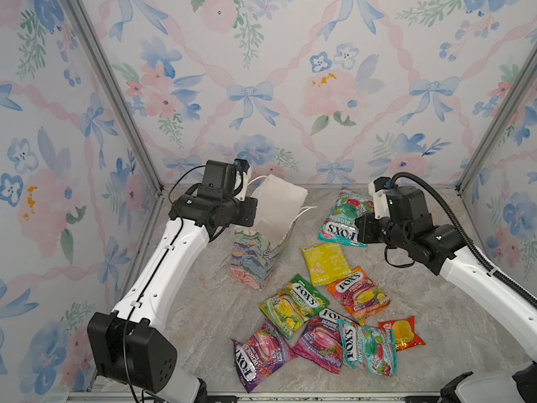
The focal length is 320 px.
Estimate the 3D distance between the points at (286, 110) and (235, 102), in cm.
16.5
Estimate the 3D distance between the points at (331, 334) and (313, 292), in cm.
14.0
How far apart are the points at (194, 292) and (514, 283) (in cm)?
79.5
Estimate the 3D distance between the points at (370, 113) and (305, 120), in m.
0.213
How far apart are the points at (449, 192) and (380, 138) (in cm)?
36.5
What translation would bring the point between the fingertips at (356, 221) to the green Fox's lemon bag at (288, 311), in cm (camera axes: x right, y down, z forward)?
-17.2, 25.1, 7.9
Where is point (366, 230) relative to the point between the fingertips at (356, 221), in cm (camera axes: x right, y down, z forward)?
0.1, 1.9, -10.6
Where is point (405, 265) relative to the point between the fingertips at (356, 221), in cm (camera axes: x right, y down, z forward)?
7.5, 9.3, -13.3
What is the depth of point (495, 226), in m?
1.080
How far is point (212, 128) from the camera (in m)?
1.078
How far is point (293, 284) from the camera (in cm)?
94.8
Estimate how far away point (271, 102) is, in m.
1.007
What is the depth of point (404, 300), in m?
0.944
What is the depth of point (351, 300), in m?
0.909
